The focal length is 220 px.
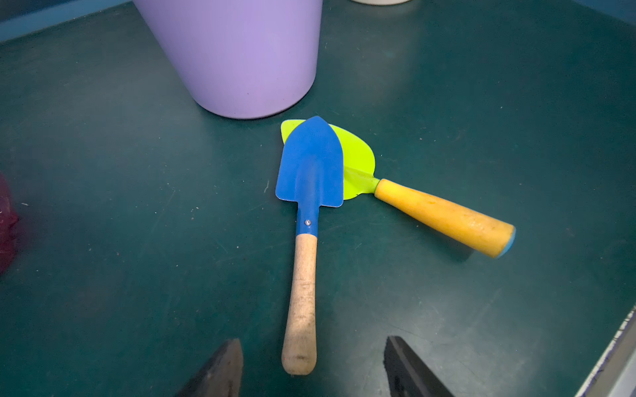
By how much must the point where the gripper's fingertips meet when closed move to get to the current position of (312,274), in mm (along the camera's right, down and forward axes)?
(-1, -8, 65)

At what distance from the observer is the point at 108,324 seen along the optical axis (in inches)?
6.35

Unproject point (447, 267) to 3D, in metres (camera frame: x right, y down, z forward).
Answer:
(0.105, 0.042, 0.176)

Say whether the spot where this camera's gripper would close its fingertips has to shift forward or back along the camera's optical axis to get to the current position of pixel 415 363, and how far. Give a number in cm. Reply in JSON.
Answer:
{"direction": "back", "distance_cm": 2.1}

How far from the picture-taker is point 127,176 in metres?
0.216

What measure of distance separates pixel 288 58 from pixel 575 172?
0.961ft

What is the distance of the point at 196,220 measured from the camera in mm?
195

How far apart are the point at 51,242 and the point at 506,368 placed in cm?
36.3

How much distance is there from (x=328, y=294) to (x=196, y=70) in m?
0.213

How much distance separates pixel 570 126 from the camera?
9.46 inches

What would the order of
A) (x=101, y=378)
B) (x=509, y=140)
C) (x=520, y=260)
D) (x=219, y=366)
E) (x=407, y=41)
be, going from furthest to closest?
(x=407, y=41), (x=509, y=140), (x=520, y=260), (x=101, y=378), (x=219, y=366)

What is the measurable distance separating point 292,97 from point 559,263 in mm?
275

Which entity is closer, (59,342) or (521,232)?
(59,342)

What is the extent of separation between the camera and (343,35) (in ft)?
1.022

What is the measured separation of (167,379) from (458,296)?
212 millimetres

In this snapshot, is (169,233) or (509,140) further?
(509,140)

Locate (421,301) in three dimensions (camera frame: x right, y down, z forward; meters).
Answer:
(0.080, 0.063, 0.166)

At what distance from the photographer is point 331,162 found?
19.6cm

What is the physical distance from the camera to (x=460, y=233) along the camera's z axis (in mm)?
165

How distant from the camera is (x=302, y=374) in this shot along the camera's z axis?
134mm

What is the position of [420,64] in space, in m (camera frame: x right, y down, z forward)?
(0.136, -0.176, 0.284)

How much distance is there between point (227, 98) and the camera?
0.218m

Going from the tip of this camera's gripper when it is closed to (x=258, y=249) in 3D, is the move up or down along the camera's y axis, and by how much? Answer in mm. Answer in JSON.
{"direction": "up", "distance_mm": 21}

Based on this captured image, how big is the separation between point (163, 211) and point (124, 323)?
8.5 cm

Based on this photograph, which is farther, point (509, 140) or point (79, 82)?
point (79, 82)

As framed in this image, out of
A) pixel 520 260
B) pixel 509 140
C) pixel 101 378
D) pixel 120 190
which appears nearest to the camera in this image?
pixel 101 378

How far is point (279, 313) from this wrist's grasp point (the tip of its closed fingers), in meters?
0.075
